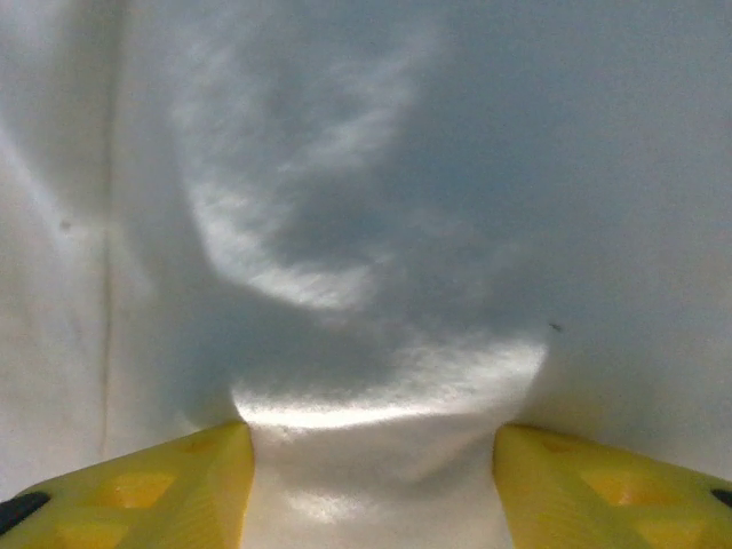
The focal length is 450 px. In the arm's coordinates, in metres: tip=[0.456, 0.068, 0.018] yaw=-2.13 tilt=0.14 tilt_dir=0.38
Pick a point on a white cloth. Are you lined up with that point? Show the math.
White cloth: pixel (380, 231)
Spot straight below the gripper: (374, 443)
Gap right in the image ≈ 0.001 m
Gap up in the image ≈ 0.045 m
Image right, in the arm's axes = (cos(yaw), sin(yaw)) = (cos(-2.13), sin(-2.13)) = (-0.531, -0.848)
Image up, in the arm's axes = (-sin(yaw), cos(yaw)) = (0.848, -0.531)
Move = gap right × image right + gap up × image up = 0.001 × (-0.531, -0.848) + 0.045 × (0.848, -0.531) = (0.038, -0.025) m
Target = tip + move = (0.456, 0.068) + (0.038, -0.025) = (0.494, 0.043) m
Length of the move = √(0.038² + (-0.025)²) = 0.045 m
Lined up (within 0.02 m)? 0.045 ≥ 0.02, so no
